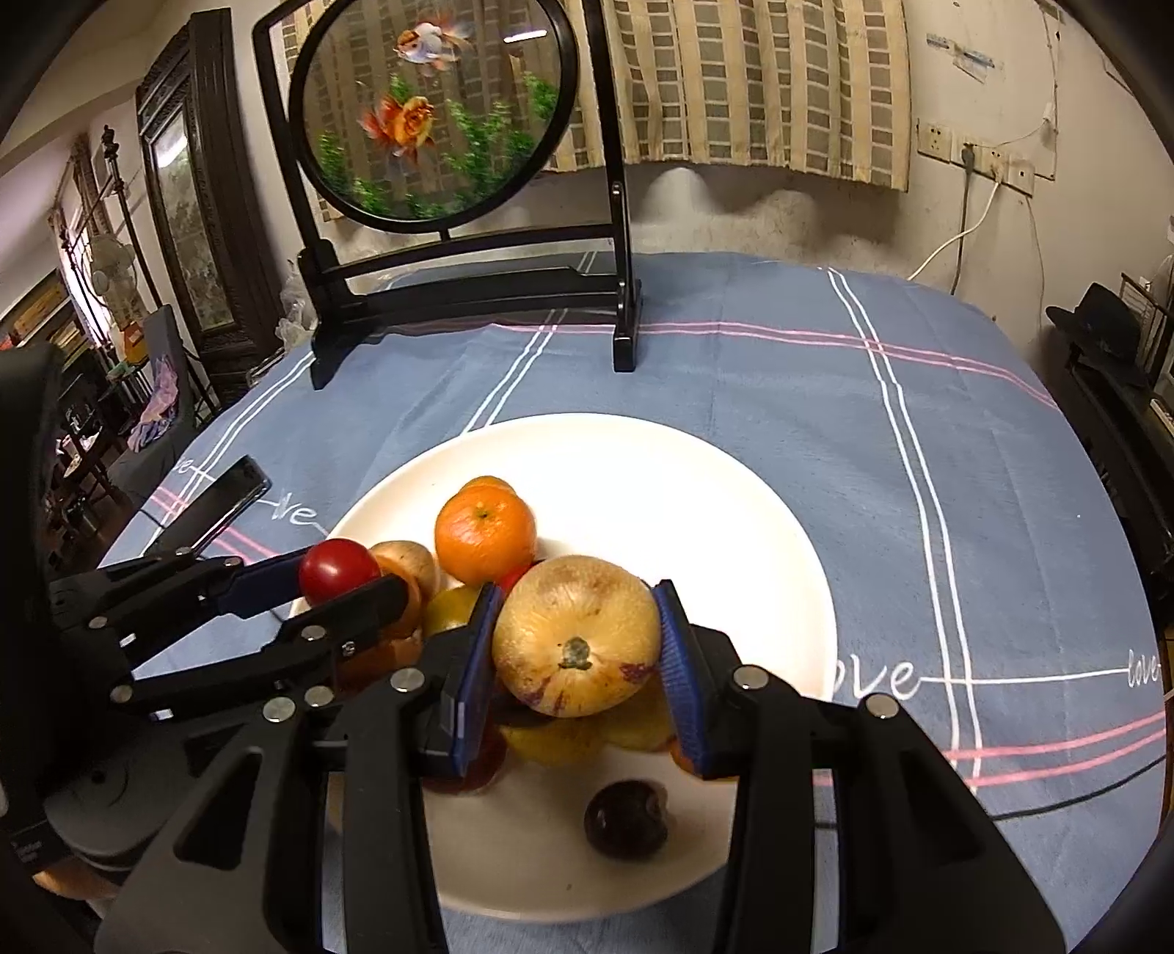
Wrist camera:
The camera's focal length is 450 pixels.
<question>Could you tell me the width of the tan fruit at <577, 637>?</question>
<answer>0.038 m</answer>
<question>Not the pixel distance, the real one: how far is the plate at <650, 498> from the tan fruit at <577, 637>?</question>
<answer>0.152 m</answer>
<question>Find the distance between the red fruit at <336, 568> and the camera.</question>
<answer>0.137 m</answer>
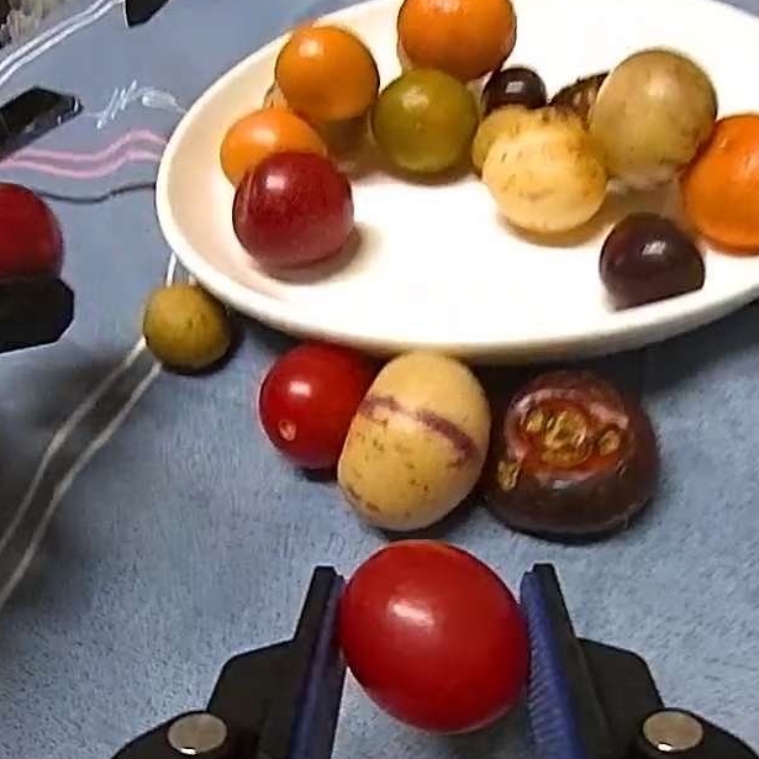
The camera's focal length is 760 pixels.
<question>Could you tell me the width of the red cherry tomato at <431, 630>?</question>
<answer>0.031 m</answer>
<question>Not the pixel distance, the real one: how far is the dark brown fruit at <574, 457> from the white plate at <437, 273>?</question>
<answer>0.092 m</answer>
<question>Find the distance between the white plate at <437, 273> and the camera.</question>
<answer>0.236 m</answer>
